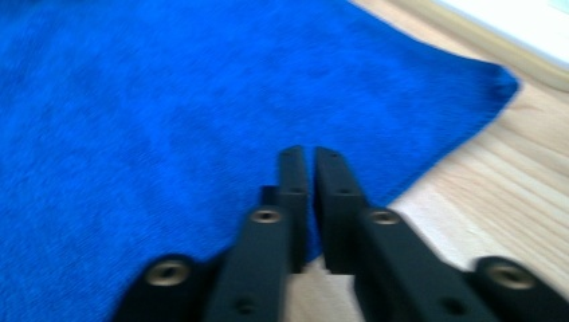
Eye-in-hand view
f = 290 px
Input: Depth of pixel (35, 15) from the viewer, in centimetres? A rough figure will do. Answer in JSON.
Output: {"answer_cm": 21}
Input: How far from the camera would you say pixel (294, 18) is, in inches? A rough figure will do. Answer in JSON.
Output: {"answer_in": 8}
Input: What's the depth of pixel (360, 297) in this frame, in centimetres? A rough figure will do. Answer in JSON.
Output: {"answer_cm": 7}
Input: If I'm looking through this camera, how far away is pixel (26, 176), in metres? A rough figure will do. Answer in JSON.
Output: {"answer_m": 0.14}
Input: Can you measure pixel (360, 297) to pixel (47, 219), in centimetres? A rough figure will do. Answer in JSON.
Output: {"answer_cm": 14}
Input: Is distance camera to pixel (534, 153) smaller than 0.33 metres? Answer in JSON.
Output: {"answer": true}
